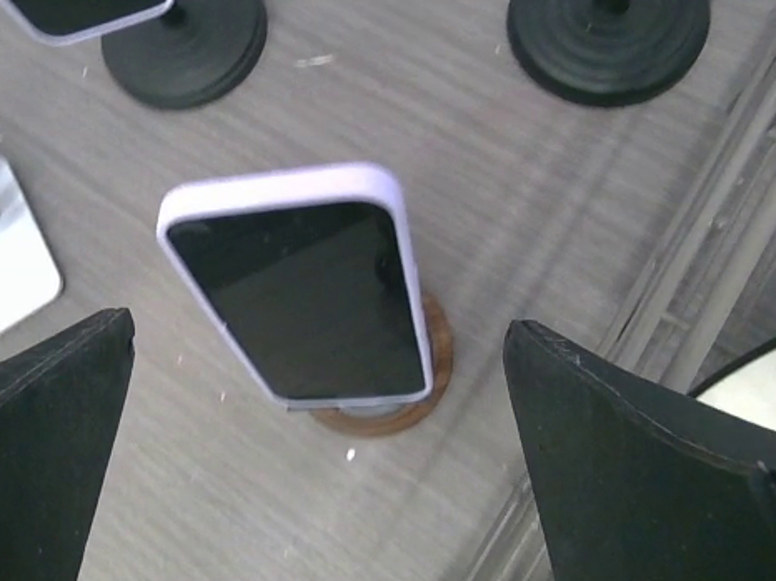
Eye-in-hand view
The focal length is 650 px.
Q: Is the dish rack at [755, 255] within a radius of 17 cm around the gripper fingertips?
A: yep
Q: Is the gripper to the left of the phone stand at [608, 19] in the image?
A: yep
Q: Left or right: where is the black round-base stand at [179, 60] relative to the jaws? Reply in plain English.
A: Confirmed: left.
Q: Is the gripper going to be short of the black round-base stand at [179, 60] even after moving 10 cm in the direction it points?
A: yep
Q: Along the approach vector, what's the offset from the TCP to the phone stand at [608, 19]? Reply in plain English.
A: 25.6 cm or so.
